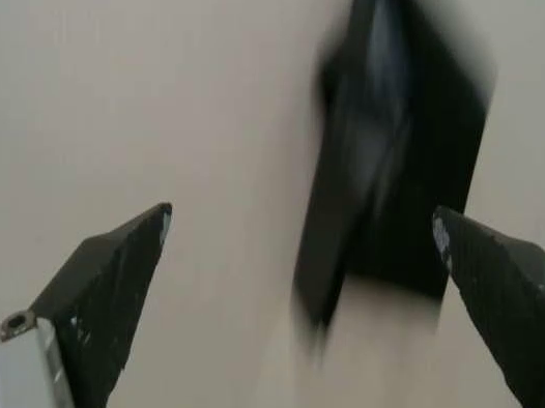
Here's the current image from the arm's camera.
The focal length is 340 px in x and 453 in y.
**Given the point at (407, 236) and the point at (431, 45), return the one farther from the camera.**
the point at (407, 236)

